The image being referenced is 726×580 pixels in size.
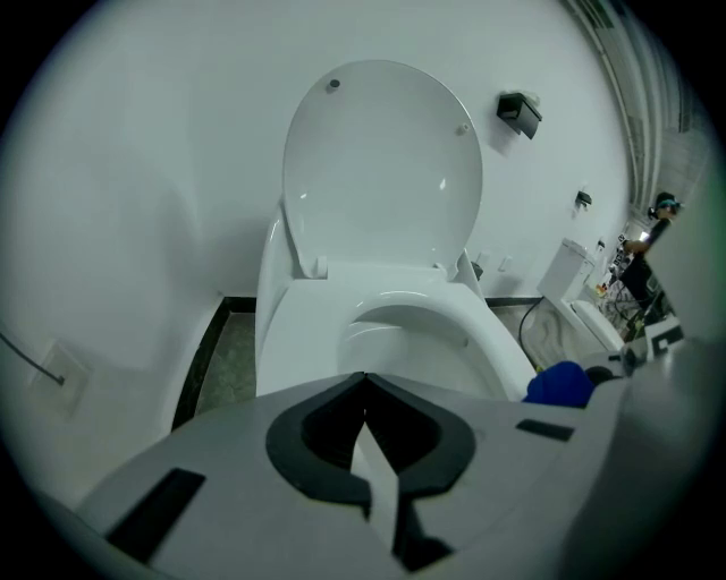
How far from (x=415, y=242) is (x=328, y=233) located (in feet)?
0.54

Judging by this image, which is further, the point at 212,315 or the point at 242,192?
the point at 212,315

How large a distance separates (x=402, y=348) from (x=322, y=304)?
8.54 inches

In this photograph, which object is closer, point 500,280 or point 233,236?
point 233,236

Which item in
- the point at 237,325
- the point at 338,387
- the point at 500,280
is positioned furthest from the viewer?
the point at 500,280

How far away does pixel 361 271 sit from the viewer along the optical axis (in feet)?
0.94

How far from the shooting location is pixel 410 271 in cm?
31.4

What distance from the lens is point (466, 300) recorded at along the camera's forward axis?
288 millimetres

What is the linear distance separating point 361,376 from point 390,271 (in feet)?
0.75

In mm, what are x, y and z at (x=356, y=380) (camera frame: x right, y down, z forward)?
(-4, 54, 96)

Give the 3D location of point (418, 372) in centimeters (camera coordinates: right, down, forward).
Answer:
(12.2, 18.1, 34.6)

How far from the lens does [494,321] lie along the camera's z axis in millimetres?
263

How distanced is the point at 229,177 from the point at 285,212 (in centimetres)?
39.9

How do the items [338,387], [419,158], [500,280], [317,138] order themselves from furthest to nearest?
[500,280], [419,158], [317,138], [338,387]

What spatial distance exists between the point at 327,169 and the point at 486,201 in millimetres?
726

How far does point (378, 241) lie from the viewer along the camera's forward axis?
0.30 m

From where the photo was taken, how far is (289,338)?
0.588ft

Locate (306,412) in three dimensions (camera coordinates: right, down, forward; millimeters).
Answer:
(-23, 52, 61)

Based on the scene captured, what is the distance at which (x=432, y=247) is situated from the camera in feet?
1.06

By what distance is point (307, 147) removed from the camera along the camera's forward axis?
0.653 ft

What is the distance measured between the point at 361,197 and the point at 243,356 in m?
0.64

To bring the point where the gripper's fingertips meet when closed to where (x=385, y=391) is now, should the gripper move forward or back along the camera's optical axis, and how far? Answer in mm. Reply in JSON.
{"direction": "back", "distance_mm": 27}

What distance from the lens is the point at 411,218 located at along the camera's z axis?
29.2cm

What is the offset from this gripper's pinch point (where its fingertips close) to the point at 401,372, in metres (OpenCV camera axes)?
(0.081, 0.137, 0.258)

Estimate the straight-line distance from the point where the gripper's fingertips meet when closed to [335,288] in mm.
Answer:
158

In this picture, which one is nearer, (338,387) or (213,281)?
(338,387)

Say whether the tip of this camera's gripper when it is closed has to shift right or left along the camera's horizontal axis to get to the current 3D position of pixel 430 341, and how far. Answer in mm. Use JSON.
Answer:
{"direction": "right", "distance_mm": 131}
